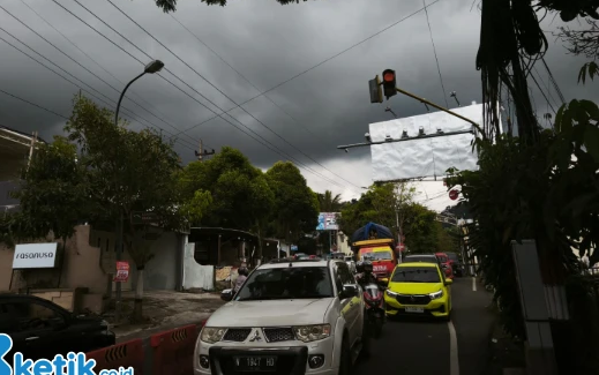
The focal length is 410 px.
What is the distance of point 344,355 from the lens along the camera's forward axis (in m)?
4.72

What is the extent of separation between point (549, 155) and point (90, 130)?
36.4 ft

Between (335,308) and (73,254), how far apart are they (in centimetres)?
1240

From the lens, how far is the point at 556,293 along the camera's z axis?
4.90 meters

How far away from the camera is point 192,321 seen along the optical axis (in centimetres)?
1253

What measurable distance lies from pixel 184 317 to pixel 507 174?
11.9 metres

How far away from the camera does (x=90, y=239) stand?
14454 millimetres

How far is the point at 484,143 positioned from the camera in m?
5.74

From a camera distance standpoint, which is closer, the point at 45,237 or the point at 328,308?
the point at 328,308

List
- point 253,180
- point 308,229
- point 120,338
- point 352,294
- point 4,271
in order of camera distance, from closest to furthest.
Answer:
point 352,294 < point 120,338 < point 4,271 < point 253,180 < point 308,229

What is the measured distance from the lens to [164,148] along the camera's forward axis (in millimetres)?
11800

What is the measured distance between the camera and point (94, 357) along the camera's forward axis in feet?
14.2

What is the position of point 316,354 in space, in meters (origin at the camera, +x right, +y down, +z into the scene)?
(0.18, 1.78, 4.32)

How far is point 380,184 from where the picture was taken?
5092cm

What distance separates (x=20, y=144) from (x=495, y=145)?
26.3m

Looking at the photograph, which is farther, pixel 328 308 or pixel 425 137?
pixel 425 137

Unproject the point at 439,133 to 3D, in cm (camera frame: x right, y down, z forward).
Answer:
(1748, -679, 5223)

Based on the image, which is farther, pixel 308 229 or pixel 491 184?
pixel 308 229

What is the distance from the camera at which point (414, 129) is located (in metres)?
54.1

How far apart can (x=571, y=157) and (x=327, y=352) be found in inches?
118

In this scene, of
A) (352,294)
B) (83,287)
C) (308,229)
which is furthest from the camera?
(308,229)

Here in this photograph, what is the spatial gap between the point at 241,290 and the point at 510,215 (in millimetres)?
3728

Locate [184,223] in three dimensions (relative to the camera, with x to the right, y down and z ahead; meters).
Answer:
(-3.68, 1.14, 12.80)
